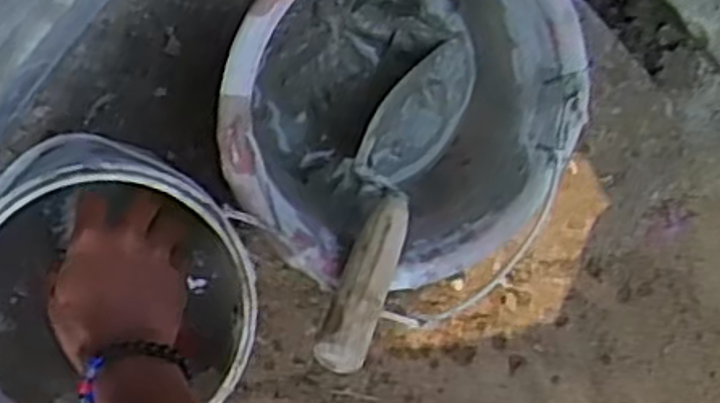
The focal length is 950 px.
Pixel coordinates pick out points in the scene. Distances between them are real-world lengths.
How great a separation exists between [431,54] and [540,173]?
12.7cm

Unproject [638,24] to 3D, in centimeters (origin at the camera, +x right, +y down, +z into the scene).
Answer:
(25.2, -16.1, 88.4)

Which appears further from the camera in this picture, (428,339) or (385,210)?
(428,339)

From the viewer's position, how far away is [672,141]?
2.894 ft

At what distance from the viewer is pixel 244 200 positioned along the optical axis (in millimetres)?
602

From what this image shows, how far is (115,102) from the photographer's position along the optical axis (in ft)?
2.356

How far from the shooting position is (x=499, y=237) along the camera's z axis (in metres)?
0.675

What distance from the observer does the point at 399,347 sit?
2.709 ft

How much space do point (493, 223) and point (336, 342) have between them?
157 mm

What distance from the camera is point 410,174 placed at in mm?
737

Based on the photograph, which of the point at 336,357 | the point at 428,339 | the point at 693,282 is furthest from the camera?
the point at 693,282

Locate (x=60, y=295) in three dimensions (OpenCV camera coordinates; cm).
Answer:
(-18.1, 5.7, 56.7)

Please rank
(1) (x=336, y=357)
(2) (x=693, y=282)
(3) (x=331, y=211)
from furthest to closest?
(2) (x=693, y=282) > (3) (x=331, y=211) > (1) (x=336, y=357)

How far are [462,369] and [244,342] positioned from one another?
301mm

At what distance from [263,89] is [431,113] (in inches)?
5.12

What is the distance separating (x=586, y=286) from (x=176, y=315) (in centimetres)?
42.9

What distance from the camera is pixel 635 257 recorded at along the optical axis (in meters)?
0.906

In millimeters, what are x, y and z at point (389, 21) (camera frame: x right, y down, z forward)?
(22, -133, 707)

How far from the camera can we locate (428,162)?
735 mm

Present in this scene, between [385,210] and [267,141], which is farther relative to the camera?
[267,141]

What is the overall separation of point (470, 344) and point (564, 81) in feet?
0.935

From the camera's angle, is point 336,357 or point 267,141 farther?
point 267,141

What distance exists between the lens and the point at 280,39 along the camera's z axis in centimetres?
70.9
